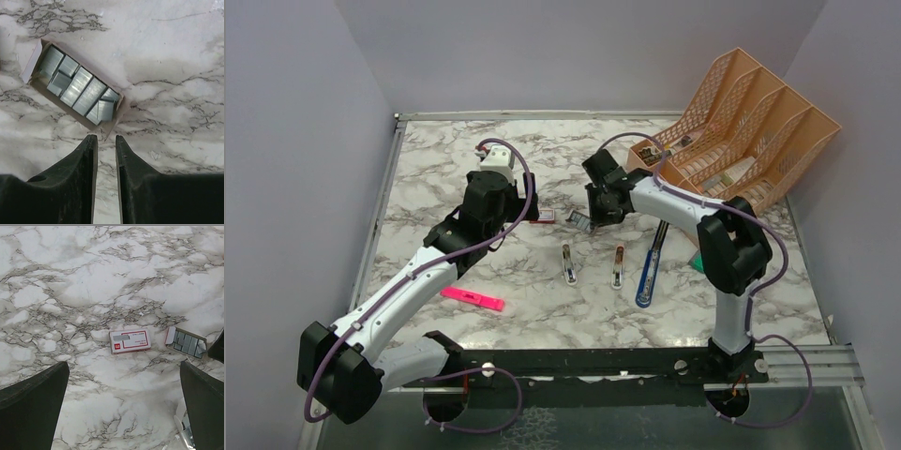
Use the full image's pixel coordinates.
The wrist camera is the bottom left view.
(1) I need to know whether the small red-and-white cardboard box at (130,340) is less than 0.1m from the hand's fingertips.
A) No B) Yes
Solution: A
